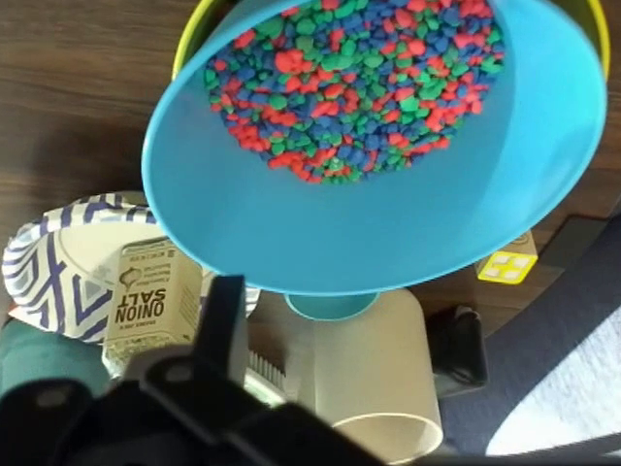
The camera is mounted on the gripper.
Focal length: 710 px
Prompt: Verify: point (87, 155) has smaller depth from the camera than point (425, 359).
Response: Yes

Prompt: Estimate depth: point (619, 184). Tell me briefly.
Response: In camera coordinates, point (619, 184) has a depth of 0.427 metres.

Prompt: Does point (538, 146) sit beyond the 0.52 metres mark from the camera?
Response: No

